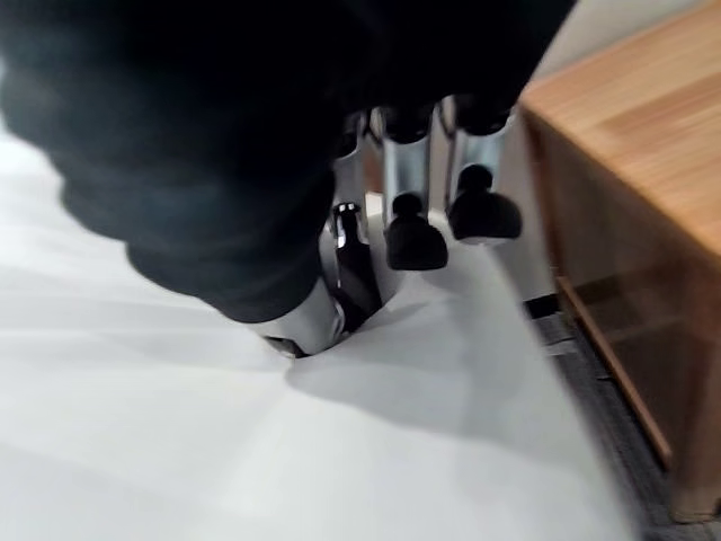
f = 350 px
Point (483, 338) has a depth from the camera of 4.6 inches.
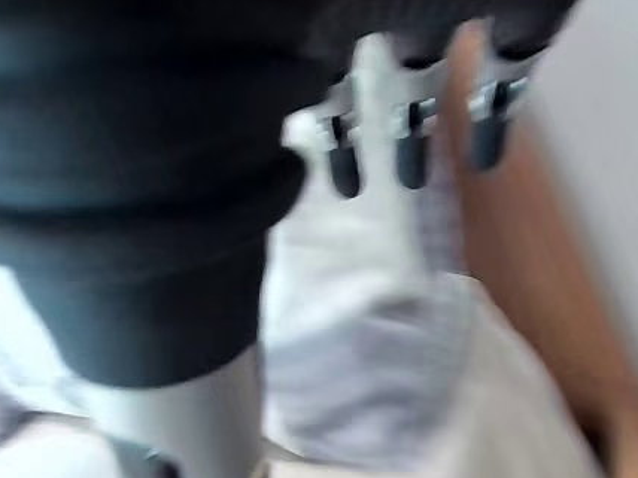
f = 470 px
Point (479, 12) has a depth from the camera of 3.3 inches.
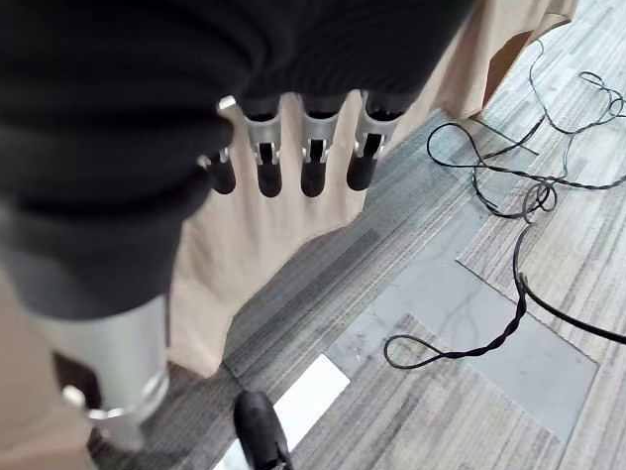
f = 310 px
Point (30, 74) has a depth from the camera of 1.7 inches.
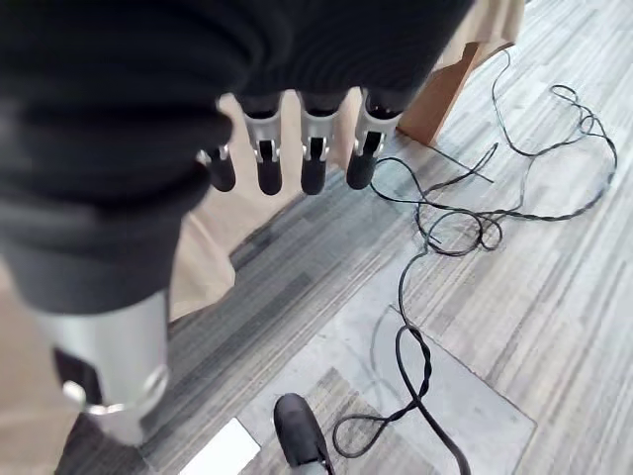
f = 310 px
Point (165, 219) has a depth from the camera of 2.6 inches.
